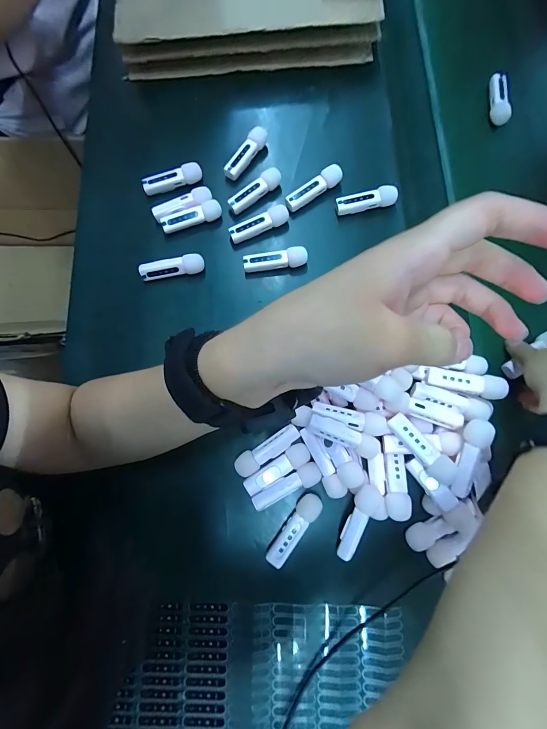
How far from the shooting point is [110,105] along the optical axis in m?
0.437

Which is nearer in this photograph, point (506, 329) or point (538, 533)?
point (506, 329)

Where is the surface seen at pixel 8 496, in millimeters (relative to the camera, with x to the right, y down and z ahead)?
(-150, 75, 187)

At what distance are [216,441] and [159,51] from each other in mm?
437

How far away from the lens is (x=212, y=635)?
277mm

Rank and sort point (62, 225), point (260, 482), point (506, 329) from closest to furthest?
point (506, 329) < point (260, 482) < point (62, 225)

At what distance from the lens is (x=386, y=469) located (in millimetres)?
284

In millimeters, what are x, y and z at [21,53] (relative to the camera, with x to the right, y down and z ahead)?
(-327, -404, 430)

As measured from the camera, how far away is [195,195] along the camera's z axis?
348mm

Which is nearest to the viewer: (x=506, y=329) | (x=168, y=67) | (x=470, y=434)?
(x=506, y=329)

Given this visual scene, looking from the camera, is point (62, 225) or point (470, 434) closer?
point (470, 434)

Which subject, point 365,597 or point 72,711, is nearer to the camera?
point 72,711

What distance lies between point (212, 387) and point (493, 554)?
0.187 metres

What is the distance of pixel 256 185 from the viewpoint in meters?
0.351

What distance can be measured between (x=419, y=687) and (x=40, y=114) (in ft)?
2.448

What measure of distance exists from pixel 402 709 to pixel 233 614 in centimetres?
16.7

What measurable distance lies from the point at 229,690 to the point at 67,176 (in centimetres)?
69.5

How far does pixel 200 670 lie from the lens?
0.890 feet

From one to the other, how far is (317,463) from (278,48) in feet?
1.485

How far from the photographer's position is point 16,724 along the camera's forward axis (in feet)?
0.504

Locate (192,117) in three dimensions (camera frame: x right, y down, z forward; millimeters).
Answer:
(-104, -318, 427)

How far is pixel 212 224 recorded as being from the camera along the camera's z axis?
0.358 m

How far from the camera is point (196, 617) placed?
280 mm
